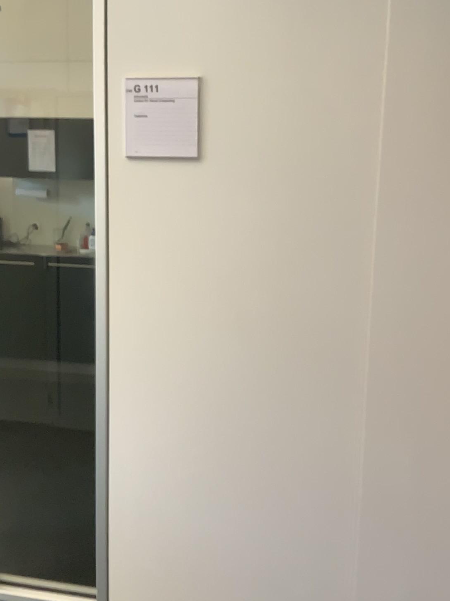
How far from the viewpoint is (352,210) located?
1.77 meters

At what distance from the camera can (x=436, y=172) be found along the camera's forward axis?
67.2 inches

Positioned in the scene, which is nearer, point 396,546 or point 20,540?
point 396,546

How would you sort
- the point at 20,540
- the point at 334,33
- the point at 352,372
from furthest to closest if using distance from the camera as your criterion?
the point at 20,540 > the point at 352,372 > the point at 334,33

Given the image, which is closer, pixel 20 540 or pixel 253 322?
pixel 253 322

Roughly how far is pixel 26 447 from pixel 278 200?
2.40 meters

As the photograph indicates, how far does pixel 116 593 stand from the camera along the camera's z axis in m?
2.10

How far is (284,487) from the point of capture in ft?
6.34

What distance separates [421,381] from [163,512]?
86 centimetres

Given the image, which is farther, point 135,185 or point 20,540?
point 20,540

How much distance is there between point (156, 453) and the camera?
200 centimetres

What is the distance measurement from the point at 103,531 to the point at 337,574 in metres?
0.71

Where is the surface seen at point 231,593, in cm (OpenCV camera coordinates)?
(2, 88, 202)

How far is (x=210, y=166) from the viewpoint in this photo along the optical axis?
1829 millimetres

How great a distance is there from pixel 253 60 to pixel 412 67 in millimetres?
407

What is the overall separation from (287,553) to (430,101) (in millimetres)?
1311

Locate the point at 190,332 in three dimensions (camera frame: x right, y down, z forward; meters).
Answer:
(-0.10, 0.09, 1.91)

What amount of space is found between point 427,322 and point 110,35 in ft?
3.77

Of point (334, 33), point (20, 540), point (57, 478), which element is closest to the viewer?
point (334, 33)

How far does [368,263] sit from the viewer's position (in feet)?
5.84

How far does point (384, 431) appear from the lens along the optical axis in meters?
1.84

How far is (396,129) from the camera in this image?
67.1 inches

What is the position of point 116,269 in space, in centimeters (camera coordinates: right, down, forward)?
(-31, -9, 193)
